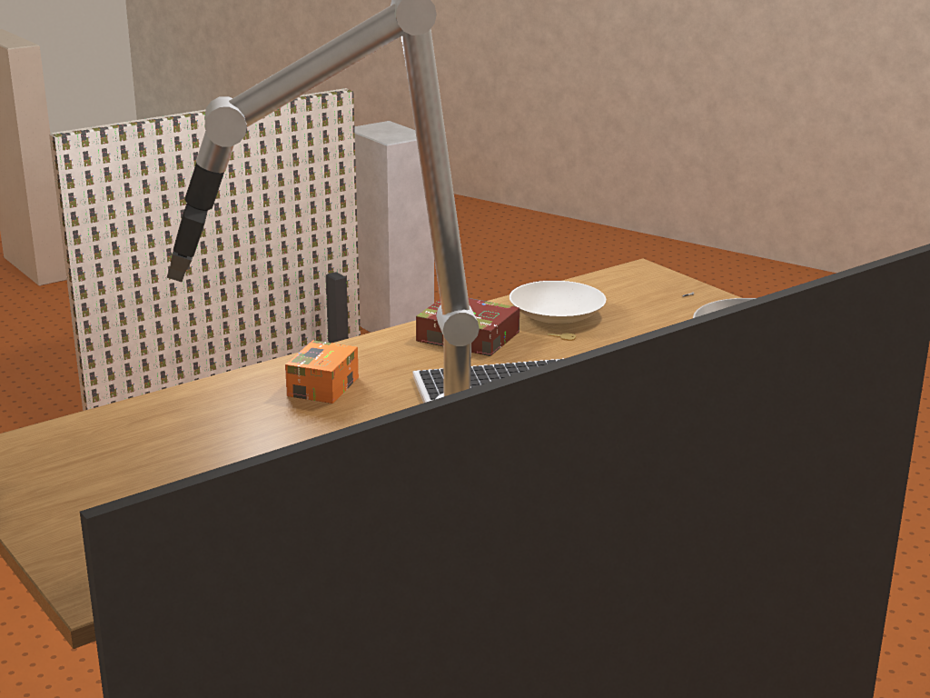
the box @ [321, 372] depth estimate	2.21 meters
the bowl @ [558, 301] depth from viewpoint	2.64 meters
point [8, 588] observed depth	3.34 meters
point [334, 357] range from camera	2.25 meters
